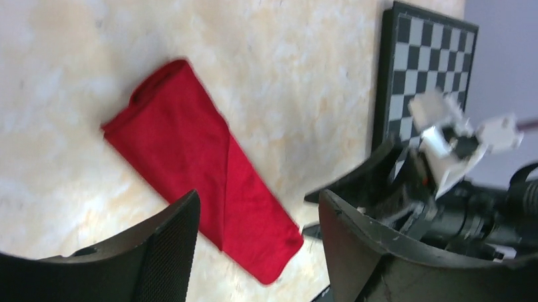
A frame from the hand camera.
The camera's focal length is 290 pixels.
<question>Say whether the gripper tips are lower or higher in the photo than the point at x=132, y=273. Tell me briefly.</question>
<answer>In the photo, the gripper tips appear higher than the point at x=132, y=273.</answer>
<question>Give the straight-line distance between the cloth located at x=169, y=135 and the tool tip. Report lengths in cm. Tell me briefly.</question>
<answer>About 11.2 cm.</answer>
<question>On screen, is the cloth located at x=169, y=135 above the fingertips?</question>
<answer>Yes.</answer>
